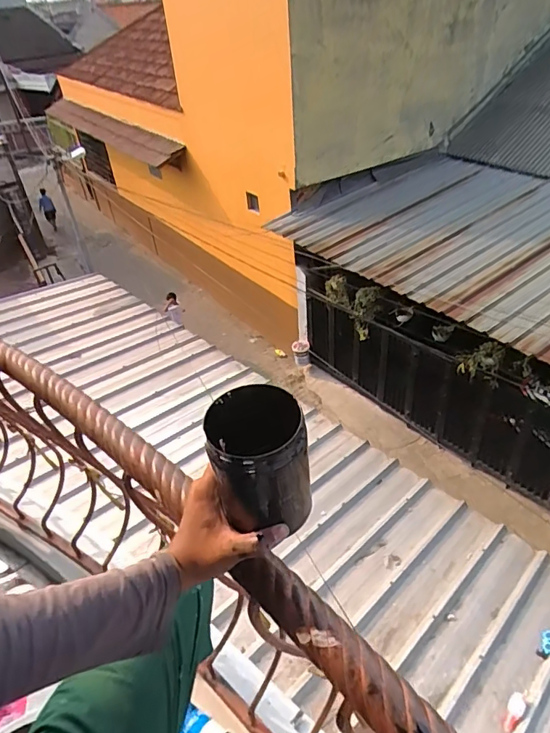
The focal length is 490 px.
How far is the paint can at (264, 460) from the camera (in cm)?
45.2
